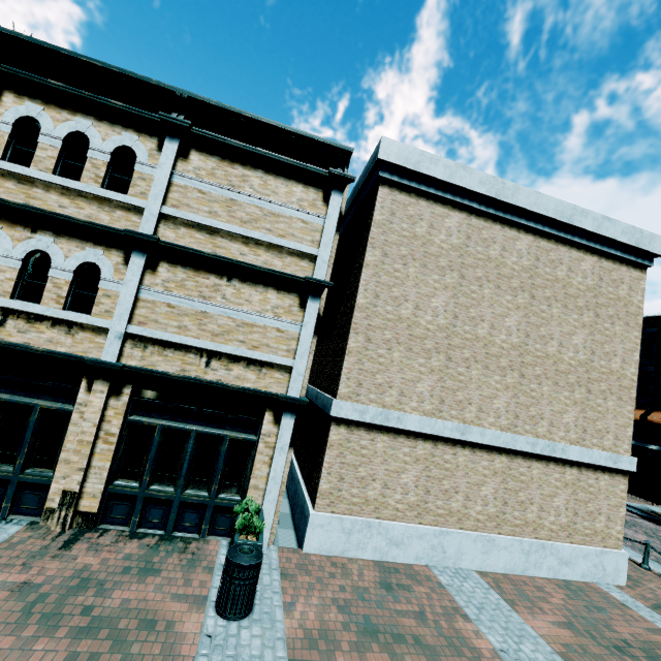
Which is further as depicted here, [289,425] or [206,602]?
[289,425]

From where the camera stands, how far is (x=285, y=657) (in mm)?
4758

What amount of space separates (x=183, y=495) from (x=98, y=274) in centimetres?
529

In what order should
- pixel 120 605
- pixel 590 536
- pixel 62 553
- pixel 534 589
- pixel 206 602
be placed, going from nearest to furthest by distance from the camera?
pixel 120 605, pixel 206 602, pixel 62 553, pixel 534 589, pixel 590 536

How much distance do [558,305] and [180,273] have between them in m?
10.4

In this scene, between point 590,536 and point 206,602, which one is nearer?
point 206,602

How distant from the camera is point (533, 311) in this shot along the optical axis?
955 cm

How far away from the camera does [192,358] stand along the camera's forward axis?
7.49 m

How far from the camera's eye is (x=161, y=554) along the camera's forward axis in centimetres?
650

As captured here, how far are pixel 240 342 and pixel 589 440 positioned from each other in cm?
1022

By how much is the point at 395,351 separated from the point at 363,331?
1007 mm

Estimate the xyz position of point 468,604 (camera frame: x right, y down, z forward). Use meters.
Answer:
(2.87, 5.72, 6.89)

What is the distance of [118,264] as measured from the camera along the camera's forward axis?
7328 mm

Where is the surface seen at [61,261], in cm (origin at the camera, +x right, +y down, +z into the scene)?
(-577, -147, 709)

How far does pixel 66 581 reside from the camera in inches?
210

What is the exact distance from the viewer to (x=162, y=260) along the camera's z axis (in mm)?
7527

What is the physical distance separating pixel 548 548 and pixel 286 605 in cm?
742

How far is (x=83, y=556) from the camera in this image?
5.99 metres

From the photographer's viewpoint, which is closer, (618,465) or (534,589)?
(534,589)

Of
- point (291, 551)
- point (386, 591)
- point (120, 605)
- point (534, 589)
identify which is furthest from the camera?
point (534, 589)

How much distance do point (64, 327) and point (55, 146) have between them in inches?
158

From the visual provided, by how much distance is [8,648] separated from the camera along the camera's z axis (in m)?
4.12

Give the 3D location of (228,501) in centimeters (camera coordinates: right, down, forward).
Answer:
(-233, 391, 756)
